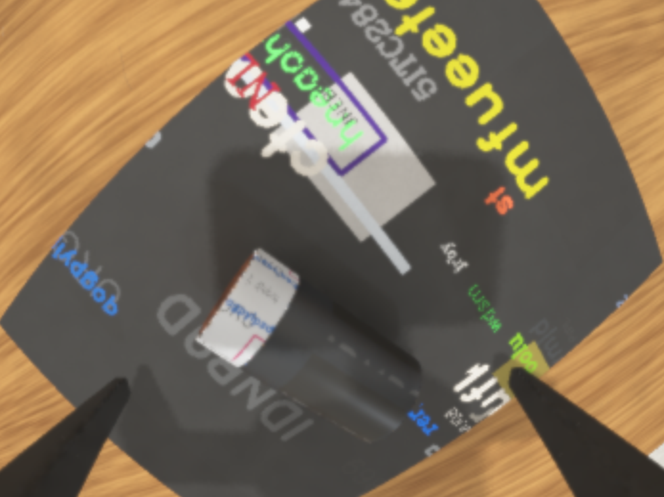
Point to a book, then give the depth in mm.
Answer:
(376,199), 102 mm

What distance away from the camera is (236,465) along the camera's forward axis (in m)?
0.120

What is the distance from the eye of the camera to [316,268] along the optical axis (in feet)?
0.346

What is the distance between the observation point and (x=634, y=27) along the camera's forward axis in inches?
4.36

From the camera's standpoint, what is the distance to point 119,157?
113mm

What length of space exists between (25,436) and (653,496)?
219 millimetres

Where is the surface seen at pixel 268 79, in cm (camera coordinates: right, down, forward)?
(-1.5, -4.1, 9.3)

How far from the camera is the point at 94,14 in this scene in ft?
0.329

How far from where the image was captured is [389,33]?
0.302 ft

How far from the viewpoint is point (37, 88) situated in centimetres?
10.4

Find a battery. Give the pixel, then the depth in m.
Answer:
(312, 350), 0.084 m

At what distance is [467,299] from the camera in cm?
11.1

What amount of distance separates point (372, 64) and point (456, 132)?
0.090 ft

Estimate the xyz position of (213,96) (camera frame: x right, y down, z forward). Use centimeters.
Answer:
(-2.9, -3.8, 9.3)

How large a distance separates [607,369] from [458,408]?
0.084m
